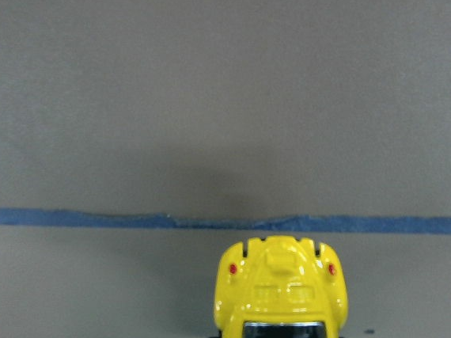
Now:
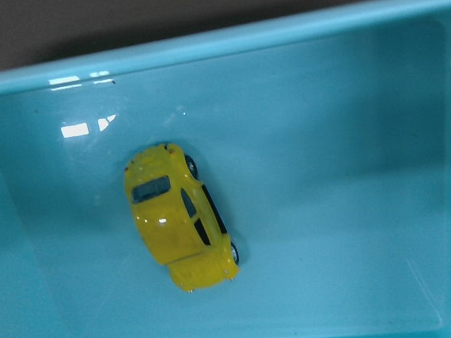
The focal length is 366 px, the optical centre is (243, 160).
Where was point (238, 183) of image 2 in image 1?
out of view
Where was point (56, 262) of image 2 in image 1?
out of view
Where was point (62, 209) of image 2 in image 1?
out of view
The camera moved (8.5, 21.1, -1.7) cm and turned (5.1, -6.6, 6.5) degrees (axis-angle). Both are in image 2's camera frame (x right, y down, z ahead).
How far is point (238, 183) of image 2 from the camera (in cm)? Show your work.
Match in image 1: out of view, so can't triangulate
Depth ≈ 24.1 cm
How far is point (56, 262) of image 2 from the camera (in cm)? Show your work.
Match in image 1: out of view, so can't triangulate
Depth ≈ 27.7 cm
